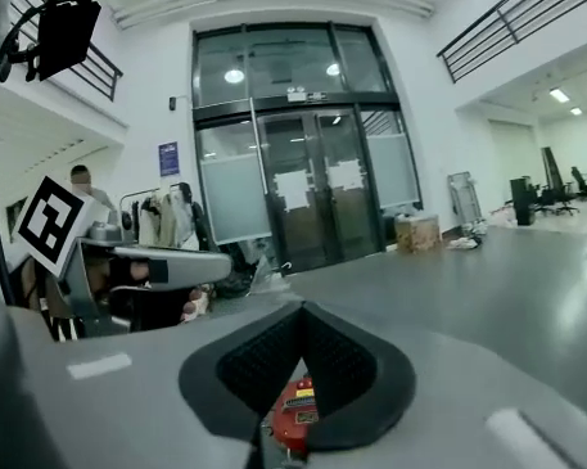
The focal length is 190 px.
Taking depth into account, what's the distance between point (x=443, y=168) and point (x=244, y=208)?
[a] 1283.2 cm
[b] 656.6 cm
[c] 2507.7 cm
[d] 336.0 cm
[d] 336.0 cm
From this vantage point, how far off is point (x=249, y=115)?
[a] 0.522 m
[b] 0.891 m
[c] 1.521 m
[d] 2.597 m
[d] 2.597 m
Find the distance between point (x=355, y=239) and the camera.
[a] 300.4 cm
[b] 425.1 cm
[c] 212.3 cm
[a] 300.4 cm
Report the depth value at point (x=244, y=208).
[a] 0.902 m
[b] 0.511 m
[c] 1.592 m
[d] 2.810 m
[d] 2.810 m
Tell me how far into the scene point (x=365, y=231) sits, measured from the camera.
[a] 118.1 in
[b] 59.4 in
[a] 118.1 in
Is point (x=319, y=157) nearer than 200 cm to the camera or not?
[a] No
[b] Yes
[a] No
